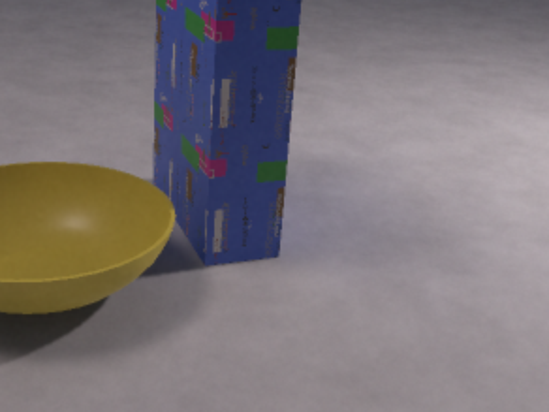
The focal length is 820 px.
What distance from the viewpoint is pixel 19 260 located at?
1.950 ft

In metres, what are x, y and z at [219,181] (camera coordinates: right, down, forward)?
(-0.041, -0.018, 0.590)

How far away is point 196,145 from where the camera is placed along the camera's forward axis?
607mm

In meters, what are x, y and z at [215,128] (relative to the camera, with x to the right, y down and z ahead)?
(-0.042, -0.054, 0.571)

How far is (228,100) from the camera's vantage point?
566 millimetres

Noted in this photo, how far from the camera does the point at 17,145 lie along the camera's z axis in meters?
0.81

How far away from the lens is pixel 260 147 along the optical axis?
1.940ft

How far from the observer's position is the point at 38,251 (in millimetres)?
609

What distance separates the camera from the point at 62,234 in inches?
24.75

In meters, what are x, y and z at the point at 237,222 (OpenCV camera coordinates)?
(-0.028, 0.012, 0.611)

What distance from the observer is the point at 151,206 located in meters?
0.61

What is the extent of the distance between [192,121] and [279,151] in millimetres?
69

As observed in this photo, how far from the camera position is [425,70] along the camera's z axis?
3.861ft

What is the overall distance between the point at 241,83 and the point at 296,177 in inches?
9.14
